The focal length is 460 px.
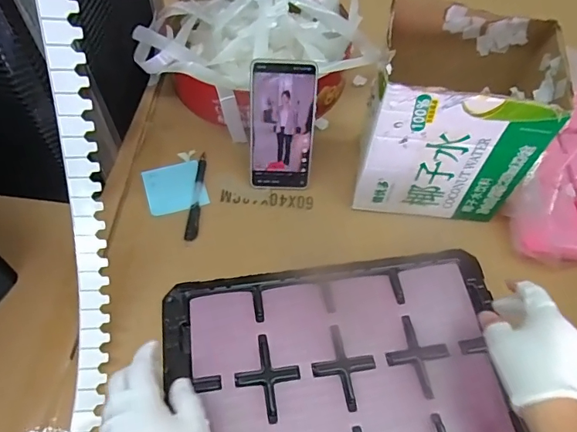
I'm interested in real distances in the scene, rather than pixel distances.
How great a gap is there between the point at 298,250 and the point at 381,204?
4.73 inches

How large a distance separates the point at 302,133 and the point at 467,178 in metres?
0.20

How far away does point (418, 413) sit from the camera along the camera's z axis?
47.1 centimetres

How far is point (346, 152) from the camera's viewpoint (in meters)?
0.67

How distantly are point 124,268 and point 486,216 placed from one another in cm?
44.1

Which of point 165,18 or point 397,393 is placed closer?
point 397,393

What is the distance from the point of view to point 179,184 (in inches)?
24.02

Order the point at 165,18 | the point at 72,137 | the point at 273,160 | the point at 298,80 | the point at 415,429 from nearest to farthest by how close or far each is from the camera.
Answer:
the point at 72,137, the point at 415,429, the point at 298,80, the point at 273,160, the point at 165,18

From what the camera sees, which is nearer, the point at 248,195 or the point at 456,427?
the point at 456,427

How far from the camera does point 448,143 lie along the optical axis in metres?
0.49

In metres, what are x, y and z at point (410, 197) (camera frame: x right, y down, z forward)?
(0.151, -0.022, 0.573)

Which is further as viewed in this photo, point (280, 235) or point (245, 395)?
point (280, 235)

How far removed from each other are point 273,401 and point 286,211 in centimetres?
23.6

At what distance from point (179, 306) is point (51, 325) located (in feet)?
0.46

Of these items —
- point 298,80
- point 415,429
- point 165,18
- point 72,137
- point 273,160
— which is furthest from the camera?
point 165,18

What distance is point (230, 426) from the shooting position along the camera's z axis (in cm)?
45.0

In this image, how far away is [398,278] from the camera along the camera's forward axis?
0.55 metres

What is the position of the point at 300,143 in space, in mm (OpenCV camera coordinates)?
(15, -91, 581)

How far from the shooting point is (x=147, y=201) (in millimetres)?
595

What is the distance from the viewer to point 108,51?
0.60 m

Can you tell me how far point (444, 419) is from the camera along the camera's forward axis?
18.47 inches

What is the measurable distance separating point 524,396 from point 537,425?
0.074 feet

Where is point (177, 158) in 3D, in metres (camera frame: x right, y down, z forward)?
(-0.154, -0.079, 0.637)
